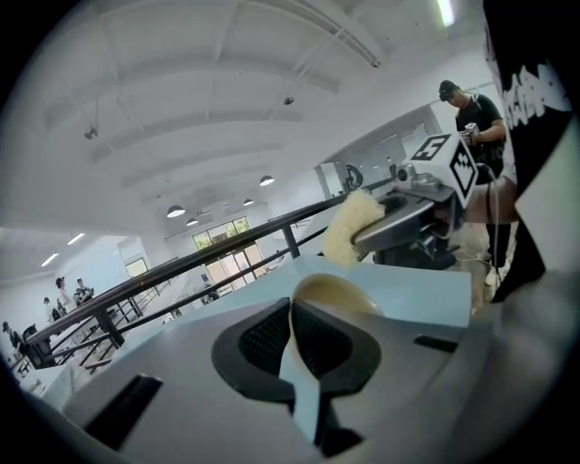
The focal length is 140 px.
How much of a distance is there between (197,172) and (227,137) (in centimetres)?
171.4

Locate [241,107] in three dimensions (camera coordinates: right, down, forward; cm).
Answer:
(-111.5, -292.7, 246.7)

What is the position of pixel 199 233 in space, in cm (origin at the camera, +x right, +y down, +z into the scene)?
(-431.6, 8.2, 596.5)

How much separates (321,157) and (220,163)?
11.251 feet

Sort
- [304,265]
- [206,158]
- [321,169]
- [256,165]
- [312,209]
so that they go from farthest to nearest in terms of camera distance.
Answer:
[256,165] > [321,169] > [206,158] > [312,209] > [304,265]

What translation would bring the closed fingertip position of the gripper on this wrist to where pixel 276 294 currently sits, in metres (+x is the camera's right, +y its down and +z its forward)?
(-0.060, 0.212, 0.442)

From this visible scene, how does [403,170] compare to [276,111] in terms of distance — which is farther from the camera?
[276,111]

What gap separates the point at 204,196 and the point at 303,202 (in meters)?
4.405

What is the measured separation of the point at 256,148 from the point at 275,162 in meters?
1.391

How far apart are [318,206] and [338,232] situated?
105.5cm

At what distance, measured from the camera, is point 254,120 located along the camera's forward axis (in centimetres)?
296.7

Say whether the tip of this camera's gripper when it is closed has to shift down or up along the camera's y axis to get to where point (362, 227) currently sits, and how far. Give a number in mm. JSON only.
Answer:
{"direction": "up", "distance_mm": 58}

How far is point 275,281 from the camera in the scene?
67.3cm

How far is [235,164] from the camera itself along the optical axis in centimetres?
465.8

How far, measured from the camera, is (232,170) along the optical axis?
496.1cm

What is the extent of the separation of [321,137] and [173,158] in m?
4.359

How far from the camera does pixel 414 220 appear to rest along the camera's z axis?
0.355 ft

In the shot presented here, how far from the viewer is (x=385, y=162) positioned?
396.2cm

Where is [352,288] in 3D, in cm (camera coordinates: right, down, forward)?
(7.1, 6.4, 13.9)

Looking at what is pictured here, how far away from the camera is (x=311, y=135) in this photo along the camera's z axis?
12.530 ft

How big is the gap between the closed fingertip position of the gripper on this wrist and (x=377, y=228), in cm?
10.5

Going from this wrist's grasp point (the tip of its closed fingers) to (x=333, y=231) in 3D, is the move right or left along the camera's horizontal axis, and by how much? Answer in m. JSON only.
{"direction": "right", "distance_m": 0.046}

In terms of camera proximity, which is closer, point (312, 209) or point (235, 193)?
point (312, 209)

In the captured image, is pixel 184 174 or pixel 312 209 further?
pixel 184 174

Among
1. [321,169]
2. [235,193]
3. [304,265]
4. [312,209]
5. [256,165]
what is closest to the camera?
[304,265]

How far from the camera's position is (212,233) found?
20.506ft

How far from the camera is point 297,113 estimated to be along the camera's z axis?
10.910 ft
